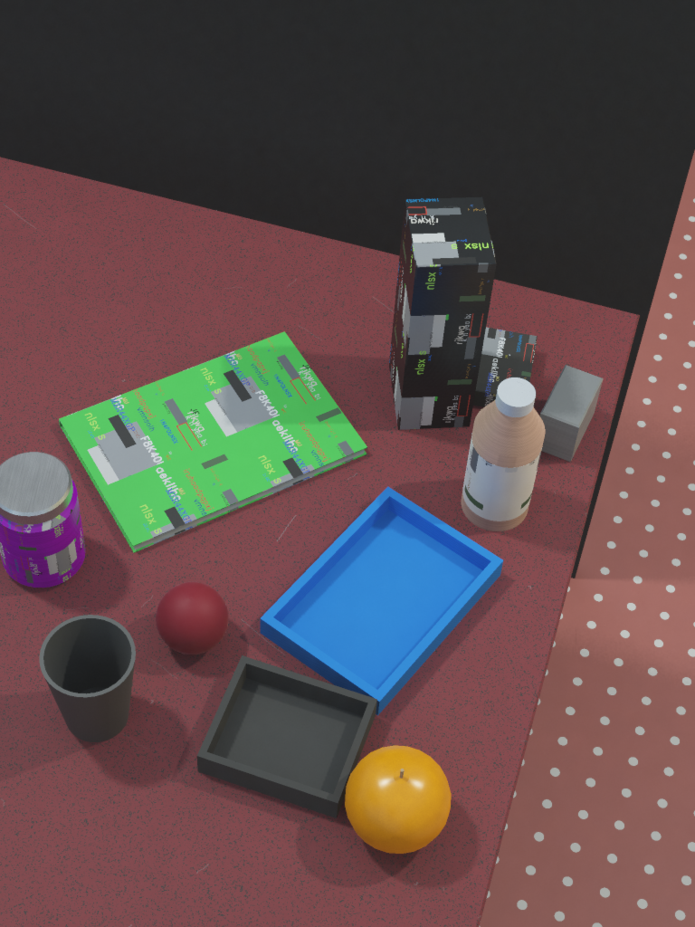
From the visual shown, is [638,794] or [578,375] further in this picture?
[638,794]

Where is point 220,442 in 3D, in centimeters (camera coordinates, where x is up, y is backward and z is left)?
(1.8, -139.5, 10.9)

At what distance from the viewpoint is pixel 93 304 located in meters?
1.500

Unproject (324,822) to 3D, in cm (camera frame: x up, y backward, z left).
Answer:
(-26.5, -119.5, 1.7)

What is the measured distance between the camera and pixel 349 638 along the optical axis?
1289 mm

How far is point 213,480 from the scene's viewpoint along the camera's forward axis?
137.0 centimetres

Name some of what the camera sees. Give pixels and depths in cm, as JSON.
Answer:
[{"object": "ball", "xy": [192, 617], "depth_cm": 123.6}, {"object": "jar", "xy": [39, 520], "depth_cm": 123.6}]

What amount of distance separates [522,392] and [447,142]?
478 mm

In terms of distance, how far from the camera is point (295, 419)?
4.638 ft

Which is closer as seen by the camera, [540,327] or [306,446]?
[306,446]

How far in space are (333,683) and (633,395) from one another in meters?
1.212

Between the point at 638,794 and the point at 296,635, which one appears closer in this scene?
the point at 296,635

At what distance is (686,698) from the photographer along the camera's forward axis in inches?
81.09

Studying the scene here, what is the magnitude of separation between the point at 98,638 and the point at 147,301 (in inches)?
16.12

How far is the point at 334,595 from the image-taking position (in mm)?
1313

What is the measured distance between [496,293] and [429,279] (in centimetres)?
26.7

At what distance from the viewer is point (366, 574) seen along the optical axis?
4.353 feet

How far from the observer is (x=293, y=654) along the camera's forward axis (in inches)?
50.31
